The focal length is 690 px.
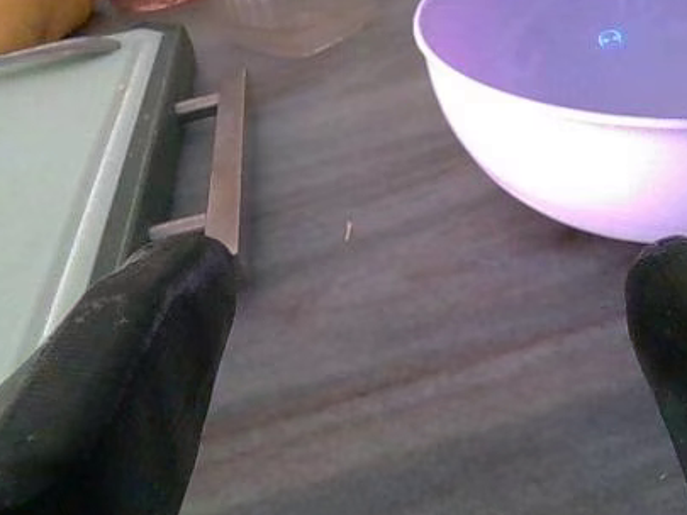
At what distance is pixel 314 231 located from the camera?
0.759ft

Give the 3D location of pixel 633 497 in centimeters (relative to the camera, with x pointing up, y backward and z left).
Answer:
(-5.0, -14.3, -6.1)

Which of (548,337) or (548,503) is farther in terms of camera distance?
(548,337)

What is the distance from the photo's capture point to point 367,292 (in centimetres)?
20.5

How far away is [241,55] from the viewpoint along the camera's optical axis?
0.361 m

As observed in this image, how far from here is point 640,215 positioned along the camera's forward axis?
0.158 m

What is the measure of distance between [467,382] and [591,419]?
0.031 meters

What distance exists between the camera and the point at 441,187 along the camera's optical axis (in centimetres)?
23.6

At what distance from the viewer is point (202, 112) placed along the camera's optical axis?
0.967 ft

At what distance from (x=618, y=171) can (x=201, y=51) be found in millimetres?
281

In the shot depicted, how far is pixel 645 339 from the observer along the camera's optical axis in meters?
0.092

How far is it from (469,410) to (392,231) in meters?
0.074

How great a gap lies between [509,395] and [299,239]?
0.091m

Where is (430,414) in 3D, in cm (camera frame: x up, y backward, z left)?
(-3.8, -16.8, -2.1)

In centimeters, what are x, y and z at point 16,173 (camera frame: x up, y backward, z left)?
(3.1, -26.6, 12.0)

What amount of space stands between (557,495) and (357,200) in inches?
4.84

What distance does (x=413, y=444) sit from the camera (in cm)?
16.3

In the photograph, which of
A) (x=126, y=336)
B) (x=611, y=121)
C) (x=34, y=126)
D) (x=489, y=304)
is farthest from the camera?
(x=34, y=126)

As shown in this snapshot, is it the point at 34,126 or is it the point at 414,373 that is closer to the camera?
the point at 414,373

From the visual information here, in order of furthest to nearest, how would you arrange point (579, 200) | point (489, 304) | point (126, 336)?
point (489, 304) > point (579, 200) > point (126, 336)

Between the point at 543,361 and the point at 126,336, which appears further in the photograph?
the point at 543,361

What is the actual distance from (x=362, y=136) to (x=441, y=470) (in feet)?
0.494

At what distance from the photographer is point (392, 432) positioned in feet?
0.547
